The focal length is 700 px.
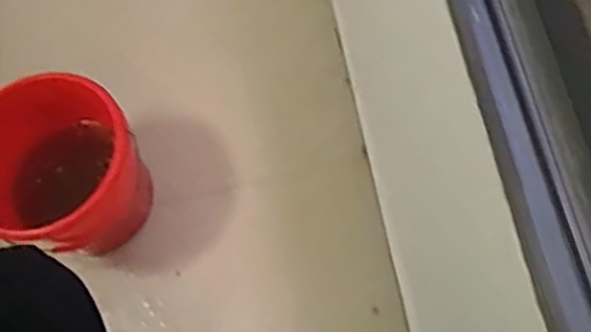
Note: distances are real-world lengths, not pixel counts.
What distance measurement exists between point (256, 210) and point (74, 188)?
1.175 feet

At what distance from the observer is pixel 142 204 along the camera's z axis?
4.606 ft

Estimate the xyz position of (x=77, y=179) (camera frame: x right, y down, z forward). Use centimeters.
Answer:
(-42.4, 2.5, 141.0)

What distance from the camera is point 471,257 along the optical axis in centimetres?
129.3

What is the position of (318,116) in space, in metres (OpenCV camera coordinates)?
(0.050, -0.104, 1.462)

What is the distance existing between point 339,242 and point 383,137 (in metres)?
0.229

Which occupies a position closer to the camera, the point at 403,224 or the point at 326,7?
the point at 403,224

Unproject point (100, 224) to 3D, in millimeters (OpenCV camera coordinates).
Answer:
(-342, 103, 1273)

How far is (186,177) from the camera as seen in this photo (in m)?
1.475

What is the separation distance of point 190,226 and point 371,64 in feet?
1.653

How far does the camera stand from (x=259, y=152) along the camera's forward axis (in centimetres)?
147.4

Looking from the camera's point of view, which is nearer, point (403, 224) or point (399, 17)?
point (403, 224)

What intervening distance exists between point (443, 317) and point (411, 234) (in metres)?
0.164

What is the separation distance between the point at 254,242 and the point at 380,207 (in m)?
0.258

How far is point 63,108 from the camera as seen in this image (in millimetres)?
1337

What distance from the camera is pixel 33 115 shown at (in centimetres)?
132.1

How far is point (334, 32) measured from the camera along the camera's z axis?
5.047 feet

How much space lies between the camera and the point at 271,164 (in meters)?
1.455

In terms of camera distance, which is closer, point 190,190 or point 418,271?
point 418,271

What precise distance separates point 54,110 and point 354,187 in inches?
23.00

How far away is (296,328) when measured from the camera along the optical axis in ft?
4.403
